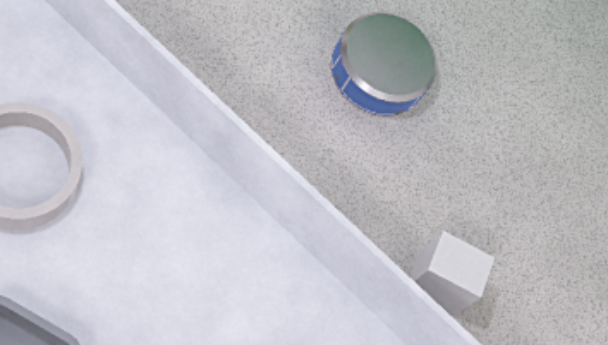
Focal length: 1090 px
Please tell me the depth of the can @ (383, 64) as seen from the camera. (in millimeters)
Looks like 897 millimetres.
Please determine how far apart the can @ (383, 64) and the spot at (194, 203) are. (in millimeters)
Straight line: 196 millimetres.
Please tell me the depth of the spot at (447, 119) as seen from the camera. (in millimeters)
Roughly 936 millimetres.
